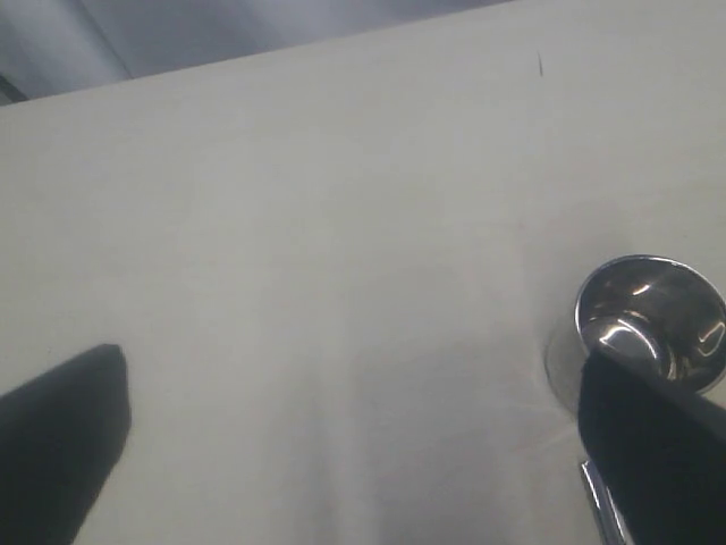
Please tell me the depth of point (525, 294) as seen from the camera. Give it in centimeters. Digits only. 34.9
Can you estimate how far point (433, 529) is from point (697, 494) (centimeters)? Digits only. 24.2
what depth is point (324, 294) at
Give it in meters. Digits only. 0.369
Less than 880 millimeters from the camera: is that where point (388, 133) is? yes
